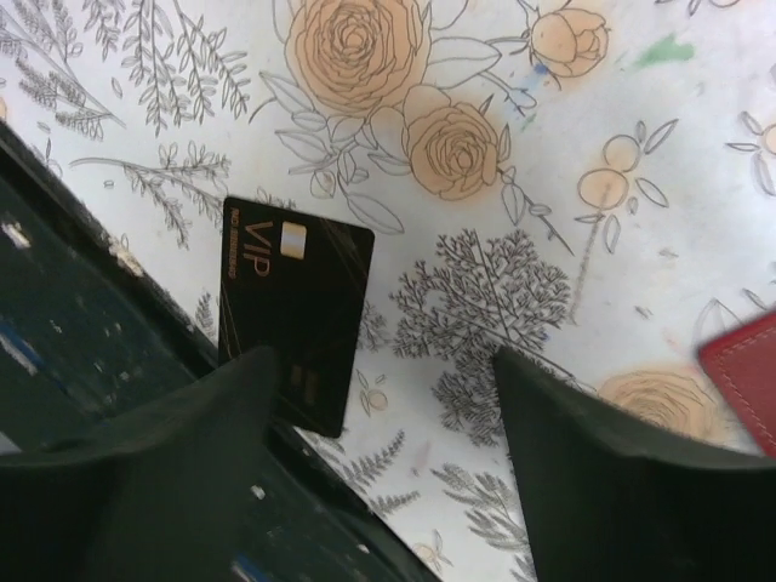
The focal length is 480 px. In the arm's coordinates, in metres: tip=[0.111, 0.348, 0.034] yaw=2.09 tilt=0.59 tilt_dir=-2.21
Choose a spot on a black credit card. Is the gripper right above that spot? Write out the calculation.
Black credit card: pixel (295, 267)
Where the gripper would land: (396, 339)
Error right in the picture: about -0.036 m
Error up in the picture: about 0.024 m
Picture right, in the arm's axes = (cos(yaw), sin(yaw)) = (cos(2.09), sin(2.09)) = (-0.496, 0.868)
Picture up, in the arm's axes = (-sin(yaw), cos(yaw)) = (-0.868, -0.496)
Move = error right * picture right + error up * picture up = -0.036 * (-0.496, 0.868) + 0.024 * (-0.868, -0.496) = (-0.003, -0.043) m
New position = tip + move = (0.111, 0.348) + (-0.003, -0.043) = (0.108, 0.305) m
Length of the move = sqrt((-0.003)^2 + (-0.043)^2) = 0.043 m
Lined up (within 0.02 m)? 0.043 >= 0.02, so no
